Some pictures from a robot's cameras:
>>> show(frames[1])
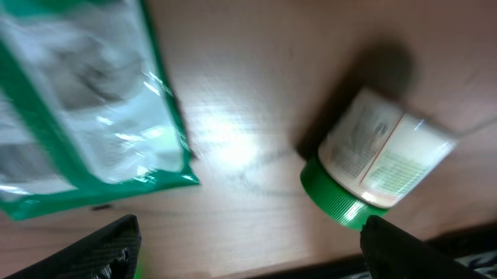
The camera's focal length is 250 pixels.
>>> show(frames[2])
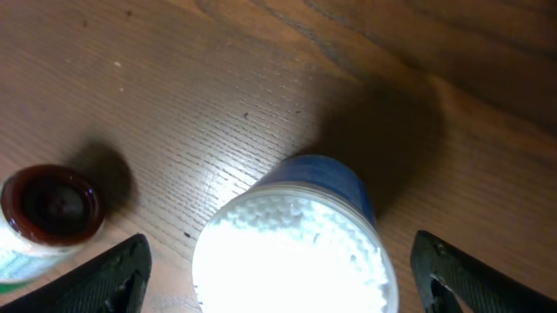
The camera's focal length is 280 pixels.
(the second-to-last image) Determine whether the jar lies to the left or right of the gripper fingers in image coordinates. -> right
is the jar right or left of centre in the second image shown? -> left
